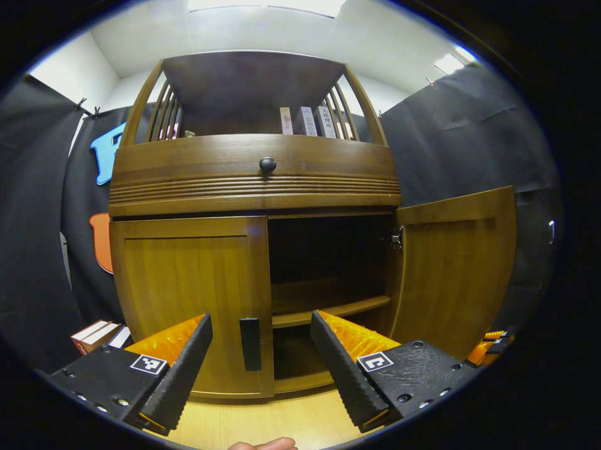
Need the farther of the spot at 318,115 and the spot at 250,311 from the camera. The spot at 318,115
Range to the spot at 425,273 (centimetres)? 31.3 centimetres
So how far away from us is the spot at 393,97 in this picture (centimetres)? 127.9 centimetres
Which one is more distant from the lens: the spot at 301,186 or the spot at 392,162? The spot at 392,162
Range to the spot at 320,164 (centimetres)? 32.7 centimetres
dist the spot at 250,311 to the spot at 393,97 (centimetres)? 198.0 centimetres
